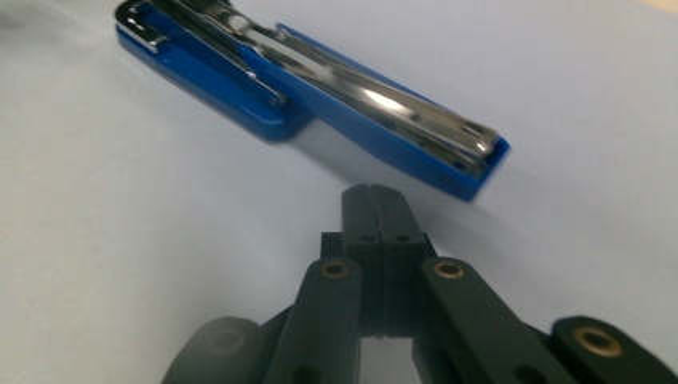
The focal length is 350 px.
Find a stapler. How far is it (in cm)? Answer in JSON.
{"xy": [320, 92], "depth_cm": 13.4}
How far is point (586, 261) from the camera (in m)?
0.132
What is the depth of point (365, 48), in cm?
19.9
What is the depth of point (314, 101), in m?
0.139
